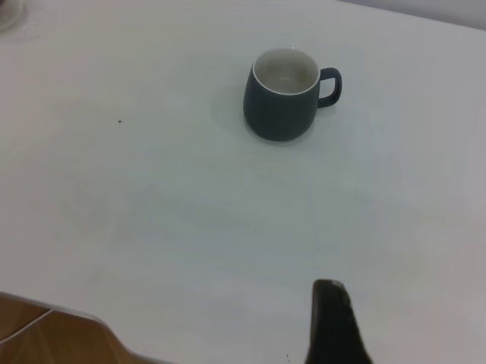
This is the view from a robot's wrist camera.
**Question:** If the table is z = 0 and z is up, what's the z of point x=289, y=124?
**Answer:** around 31 mm

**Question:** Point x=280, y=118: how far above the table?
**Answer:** around 41 mm

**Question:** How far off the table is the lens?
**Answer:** around 462 mm

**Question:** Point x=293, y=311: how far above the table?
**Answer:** around 0 mm

